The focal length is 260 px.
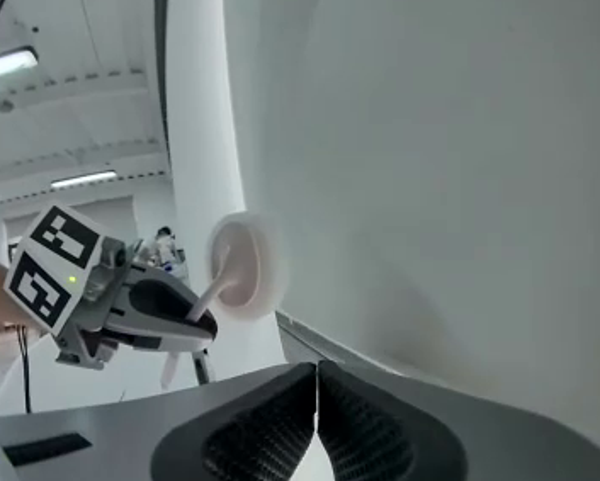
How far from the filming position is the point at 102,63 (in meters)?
2.27

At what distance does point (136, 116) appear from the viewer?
3663 millimetres

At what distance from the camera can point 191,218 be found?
2.749ft

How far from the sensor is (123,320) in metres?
0.20

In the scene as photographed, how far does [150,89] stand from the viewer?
9.288ft

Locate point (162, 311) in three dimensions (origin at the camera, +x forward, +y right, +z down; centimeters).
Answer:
(26.6, -15.4, 8.0)

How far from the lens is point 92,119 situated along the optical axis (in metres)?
3.33

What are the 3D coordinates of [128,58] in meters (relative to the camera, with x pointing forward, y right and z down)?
(2.361, -2.076, -2.144)

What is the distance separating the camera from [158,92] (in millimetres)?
2940

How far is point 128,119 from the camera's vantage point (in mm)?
3693

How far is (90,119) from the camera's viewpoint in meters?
3.31

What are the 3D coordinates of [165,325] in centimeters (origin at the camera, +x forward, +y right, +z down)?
(22.0, -12.5, 7.9)
